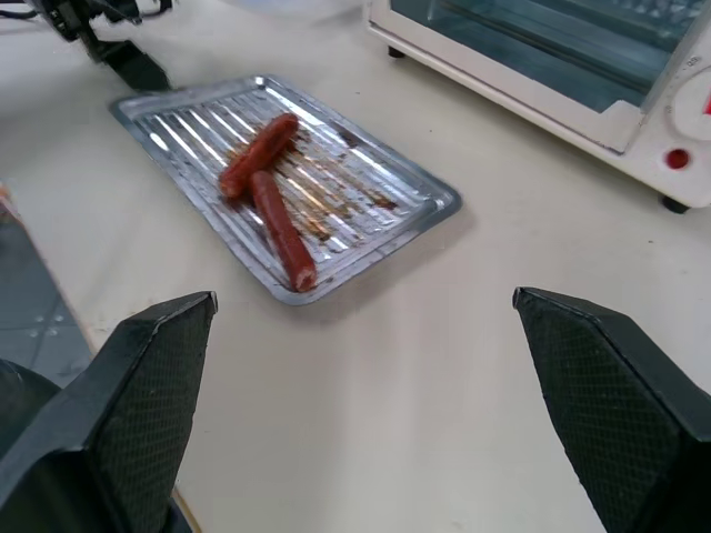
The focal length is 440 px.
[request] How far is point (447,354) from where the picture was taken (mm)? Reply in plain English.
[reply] The camera sees point (447,354) at a depth of 216mm.
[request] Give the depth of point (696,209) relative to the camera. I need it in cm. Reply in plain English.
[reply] Looking through the camera, point (696,209) is about 30.4cm away.
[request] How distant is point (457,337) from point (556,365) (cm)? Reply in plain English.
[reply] The distance of point (556,365) from point (457,337) is about 13.8cm.
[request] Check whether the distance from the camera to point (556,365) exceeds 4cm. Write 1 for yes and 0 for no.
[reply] 1
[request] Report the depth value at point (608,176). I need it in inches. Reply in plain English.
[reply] From where the picture was taken, point (608,176) is about 12.9in away.
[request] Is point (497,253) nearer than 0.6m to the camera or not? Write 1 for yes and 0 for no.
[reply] 1
